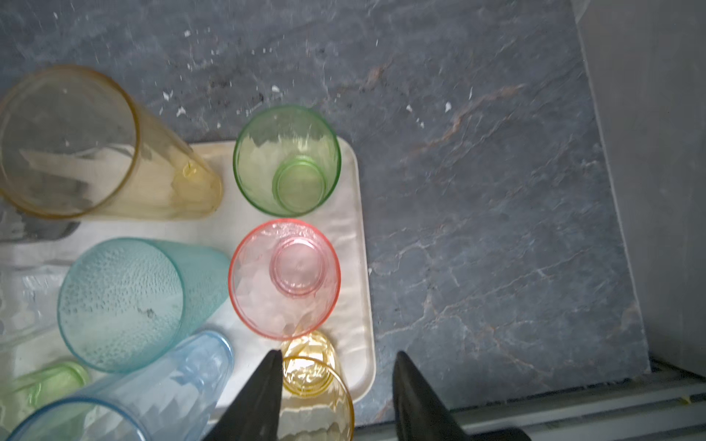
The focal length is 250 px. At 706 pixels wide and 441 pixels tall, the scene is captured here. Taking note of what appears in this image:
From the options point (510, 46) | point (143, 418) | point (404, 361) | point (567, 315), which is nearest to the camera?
point (404, 361)

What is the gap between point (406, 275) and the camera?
0.28 m

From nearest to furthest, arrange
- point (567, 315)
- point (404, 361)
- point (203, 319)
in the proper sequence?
point (404, 361), point (203, 319), point (567, 315)

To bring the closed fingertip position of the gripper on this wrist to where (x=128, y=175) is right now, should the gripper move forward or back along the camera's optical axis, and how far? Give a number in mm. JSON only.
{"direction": "forward", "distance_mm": 43}

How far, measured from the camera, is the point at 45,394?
23.5 cm

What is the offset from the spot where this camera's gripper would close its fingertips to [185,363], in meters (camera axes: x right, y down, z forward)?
(-0.116, 0.052, 0.097)

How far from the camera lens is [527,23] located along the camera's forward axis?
1.022 ft

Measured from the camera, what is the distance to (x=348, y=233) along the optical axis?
0.28 metres

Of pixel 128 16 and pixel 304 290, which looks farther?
pixel 128 16

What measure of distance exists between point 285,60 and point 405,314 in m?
0.31

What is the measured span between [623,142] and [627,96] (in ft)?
0.17

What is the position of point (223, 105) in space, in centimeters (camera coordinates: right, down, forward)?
(-13.3, -12.8, 29.0)

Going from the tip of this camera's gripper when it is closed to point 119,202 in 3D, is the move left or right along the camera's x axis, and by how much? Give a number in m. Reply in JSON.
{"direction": "left", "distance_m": 0.124}

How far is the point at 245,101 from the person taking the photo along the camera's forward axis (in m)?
0.29

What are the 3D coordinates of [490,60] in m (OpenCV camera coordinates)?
(0.190, -0.187, 0.306)

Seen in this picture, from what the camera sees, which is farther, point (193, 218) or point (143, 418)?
point (193, 218)

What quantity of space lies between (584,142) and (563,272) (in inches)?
5.96

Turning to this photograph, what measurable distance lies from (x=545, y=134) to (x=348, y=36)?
10.44 inches

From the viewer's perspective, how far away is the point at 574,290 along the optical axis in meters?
0.29

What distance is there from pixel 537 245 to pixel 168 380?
376 mm

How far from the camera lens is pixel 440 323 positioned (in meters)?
0.28

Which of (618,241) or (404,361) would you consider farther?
(618,241)

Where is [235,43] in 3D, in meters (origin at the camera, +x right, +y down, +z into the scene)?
(-0.122, -0.199, 0.296)

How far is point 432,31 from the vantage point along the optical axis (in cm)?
30.6

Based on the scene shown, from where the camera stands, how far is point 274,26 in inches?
11.78

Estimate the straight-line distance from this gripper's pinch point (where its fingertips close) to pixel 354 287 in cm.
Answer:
18.1

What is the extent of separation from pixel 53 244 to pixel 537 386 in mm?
552
